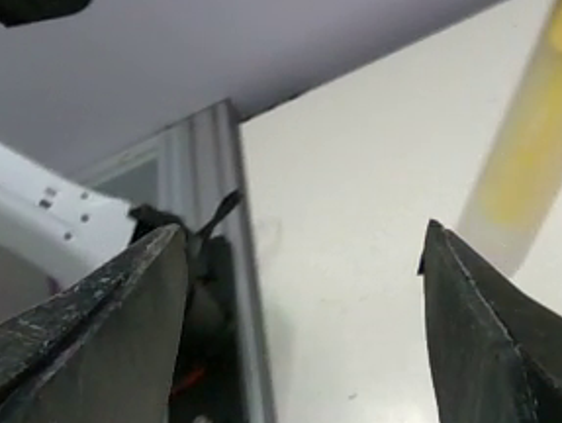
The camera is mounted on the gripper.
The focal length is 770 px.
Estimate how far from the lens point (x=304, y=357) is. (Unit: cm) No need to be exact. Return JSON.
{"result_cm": 64}

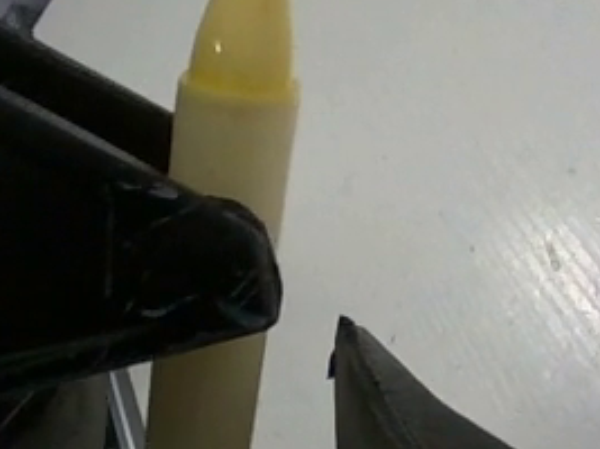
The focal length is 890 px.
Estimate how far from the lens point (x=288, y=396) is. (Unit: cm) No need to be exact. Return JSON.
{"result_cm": 40}

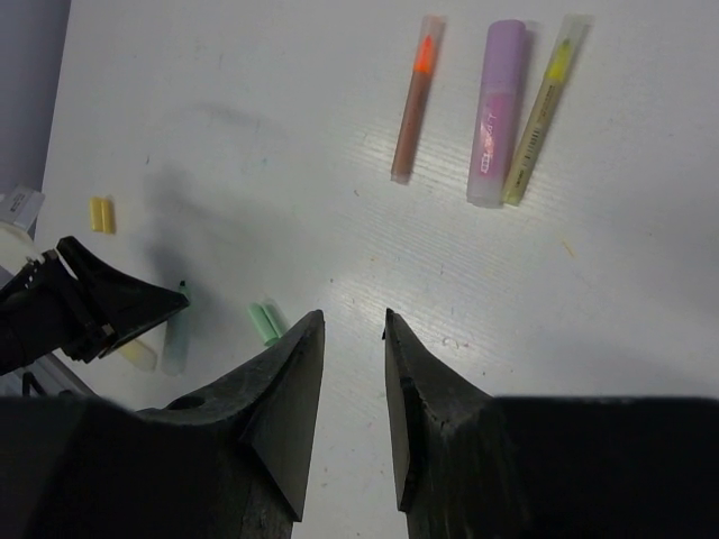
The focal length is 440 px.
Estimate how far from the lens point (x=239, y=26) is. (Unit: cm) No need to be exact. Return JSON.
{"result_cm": 42}

